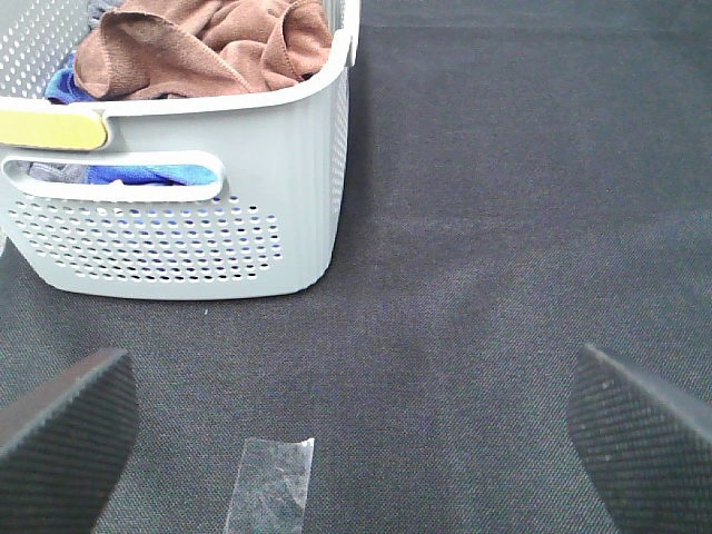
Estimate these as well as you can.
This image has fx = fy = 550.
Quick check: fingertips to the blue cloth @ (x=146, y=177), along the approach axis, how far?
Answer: 9.9 in
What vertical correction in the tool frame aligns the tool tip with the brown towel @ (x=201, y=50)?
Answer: 2.4 in up
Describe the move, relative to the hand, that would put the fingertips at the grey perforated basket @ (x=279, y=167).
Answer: 1.6 in left, 0.0 in up, 8.3 in forward
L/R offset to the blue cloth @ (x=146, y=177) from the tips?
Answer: 5.2 in left
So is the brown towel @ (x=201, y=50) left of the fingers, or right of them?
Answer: Left
